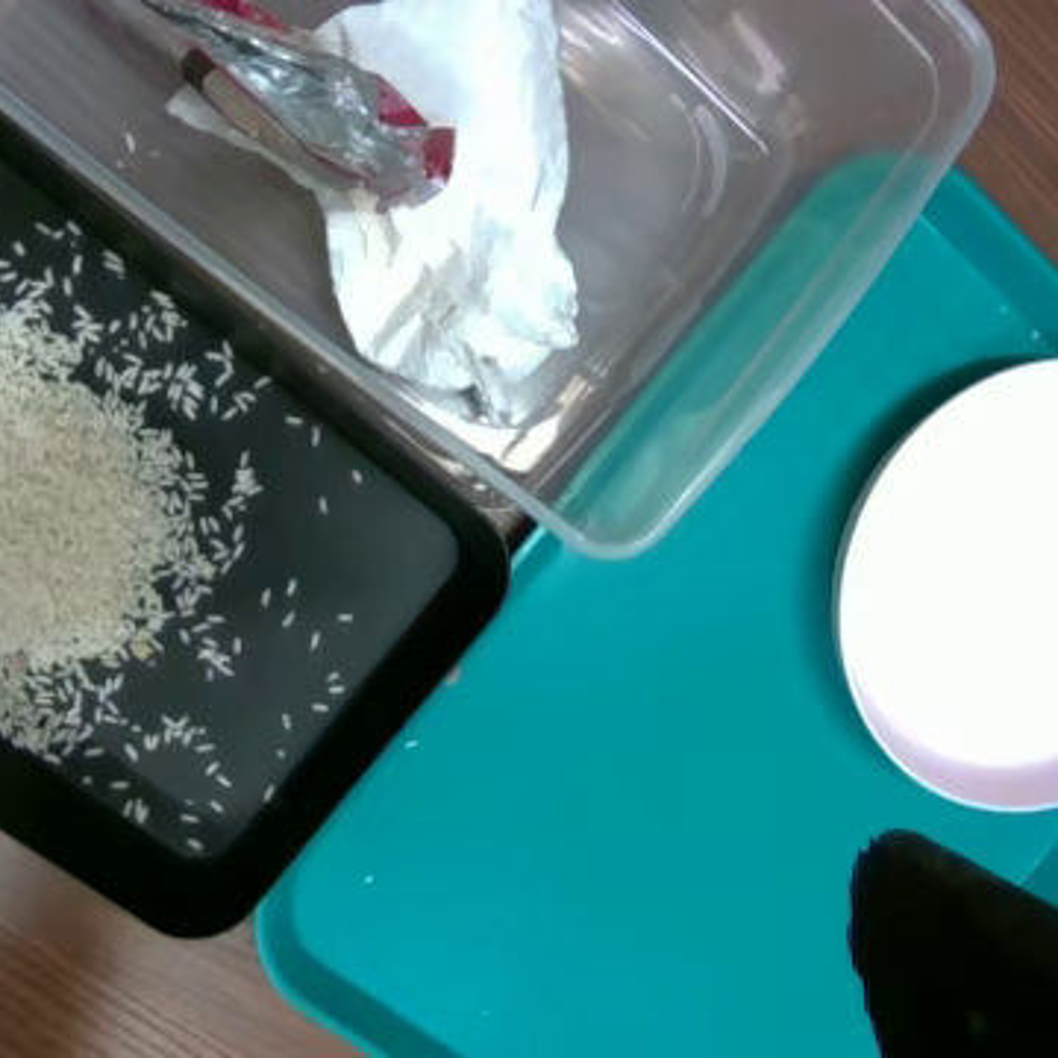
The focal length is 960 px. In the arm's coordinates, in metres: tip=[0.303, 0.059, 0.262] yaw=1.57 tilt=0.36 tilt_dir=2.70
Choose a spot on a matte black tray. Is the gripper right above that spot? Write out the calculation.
Matte black tray: at (362, 559)
Where the gripper would land: (286, 529)
Gap right in the image ≈ 0.028 m
Gap up in the image ≈ -0.011 m
Image right, in the arm's axes = (cos(yaw), sin(yaw)) = (cos(1.57), sin(1.57)) = (0.001, 1.000)
Image up, in the arm's axes = (-sin(yaw), cos(yaw)) = (-1.000, 0.001)
Move = gap right · image right + gap up · image up = 0.028 · (0.001, 1.000) + (-0.011) · (-1.000, 0.001) = (0.011, 0.028) m
New position = tip + move = (0.303, 0.059) + (0.011, 0.028) = (0.314, 0.087) m
Distance to move = √(0.011² + 0.028²) = 0.030 m
Lined up (within 0.02 m)? 0.030 ≥ 0.02, so no
